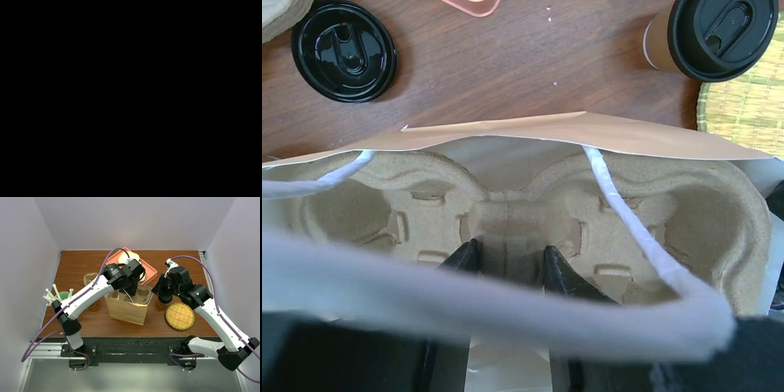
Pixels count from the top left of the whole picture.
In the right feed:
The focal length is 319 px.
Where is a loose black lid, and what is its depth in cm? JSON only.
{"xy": [345, 51], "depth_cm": 30.7}
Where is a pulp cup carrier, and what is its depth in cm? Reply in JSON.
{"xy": [507, 205], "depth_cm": 13.6}
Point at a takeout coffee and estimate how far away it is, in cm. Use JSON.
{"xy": [722, 37], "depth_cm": 25.3}
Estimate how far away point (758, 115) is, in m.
0.37
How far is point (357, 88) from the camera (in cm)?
31.2
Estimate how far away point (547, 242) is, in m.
0.14
